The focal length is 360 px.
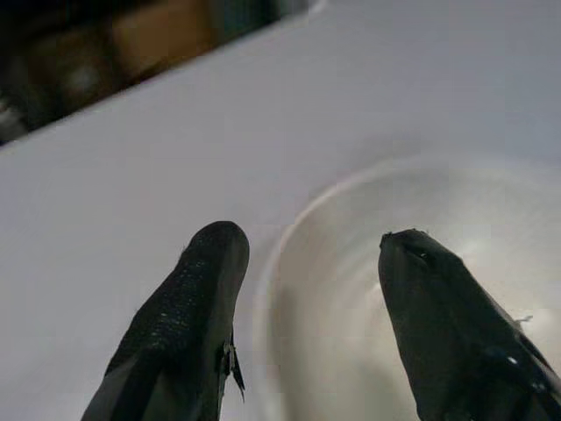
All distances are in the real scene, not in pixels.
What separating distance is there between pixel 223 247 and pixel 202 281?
0.050ft

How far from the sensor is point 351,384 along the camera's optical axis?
0.501ft

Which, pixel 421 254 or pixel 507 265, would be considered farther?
pixel 507 265

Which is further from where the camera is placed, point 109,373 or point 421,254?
point 421,254

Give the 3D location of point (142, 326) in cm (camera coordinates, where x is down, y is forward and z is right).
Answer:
(2.0, 6.2, -2.4)

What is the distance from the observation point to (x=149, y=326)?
0.201 ft

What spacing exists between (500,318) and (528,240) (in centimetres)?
15.6

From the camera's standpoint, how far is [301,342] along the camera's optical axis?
165 millimetres

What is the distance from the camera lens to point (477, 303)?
0.216 ft

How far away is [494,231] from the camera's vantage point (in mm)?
193

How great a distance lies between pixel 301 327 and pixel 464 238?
0.10 m

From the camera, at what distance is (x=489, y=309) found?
65 mm

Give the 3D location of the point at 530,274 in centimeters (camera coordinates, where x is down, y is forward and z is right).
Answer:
(3.2, 18.0, 12.5)

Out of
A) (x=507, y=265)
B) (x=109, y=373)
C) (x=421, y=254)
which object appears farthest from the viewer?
(x=507, y=265)

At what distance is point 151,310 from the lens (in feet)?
0.21

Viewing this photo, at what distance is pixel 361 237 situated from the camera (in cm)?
19.5
